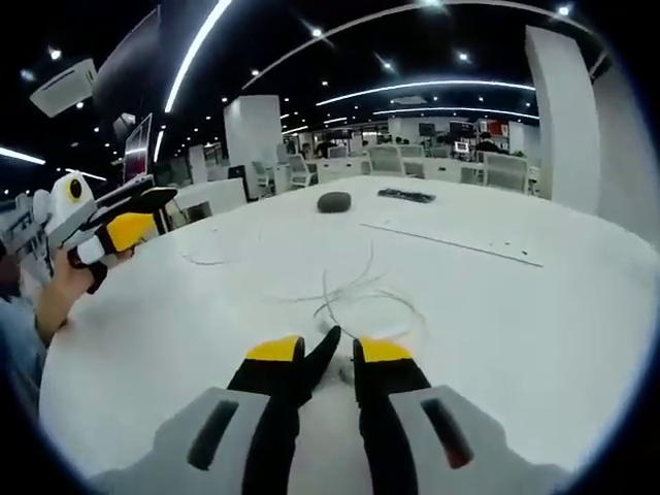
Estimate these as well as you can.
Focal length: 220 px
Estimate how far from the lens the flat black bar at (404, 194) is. 52 cm
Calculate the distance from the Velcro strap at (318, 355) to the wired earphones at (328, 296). 7 cm
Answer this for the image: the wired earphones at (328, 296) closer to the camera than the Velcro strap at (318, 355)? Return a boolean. False
